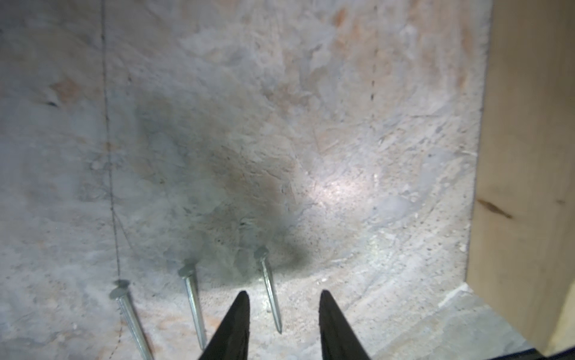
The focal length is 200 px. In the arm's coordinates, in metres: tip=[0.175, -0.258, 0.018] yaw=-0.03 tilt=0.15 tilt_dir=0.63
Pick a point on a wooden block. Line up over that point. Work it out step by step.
Wooden block: at (522, 245)
Spot straight below the gripper: (281, 278)
Gap right in the image ≈ 0.099 m
Gap up in the image ≈ 0.028 m
Image right, in the arm's axes = (cos(yaw), sin(yaw)) = (cos(-0.03), sin(-0.03)) = (1.000, -0.030)
Image up, in the arm's axes = (-sin(yaw), cos(yaw)) = (0.030, 1.000)
Move = gap right × image right + gap up × image up = 0.099 × (1.000, -0.030) + 0.028 × (0.030, 1.000) = (0.100, 0.025) m
Target = tip + move = (0.175, -0.258) + (0.100, 0.025) = (0.275, -0.233) m
Length of the move = √(0.100² + 0.025²) = 0.103 m
Already lined up (within 0.02 m)? 0.103 ≥ 0.02, so no
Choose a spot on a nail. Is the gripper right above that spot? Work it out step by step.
Nail: at (118, 294)
Spot straight below the gripper: (281, 278)
Gap right in the image ≈ -0.075 m
Gap up in the image ≈ 0.004 m
Image right, in the arm's axes = (cos(yaw), sin(yaw)) = (cos(-0.03), sin(-0.03)) = (1.000, -0.030)
Image up, in the arm's axes = (-sin(yaw), cos(yaw)) = (0.030, 1.000)
Move = gap right × image right + gap up × image up = -0.075 × (1.000, -0.030) + 0.004 × (0.030, 1.000) = (-0.075, 0.006) m
Target = tip + move = (0.175, -0.258) + (-0.075, 0.006) = (0.100, -0.252) m
Length of the move = √((-0.075)² + 0.006²) = 0.075 m
Lined up (within 0.02 m)? 0.075 ≥ 0.02, so no
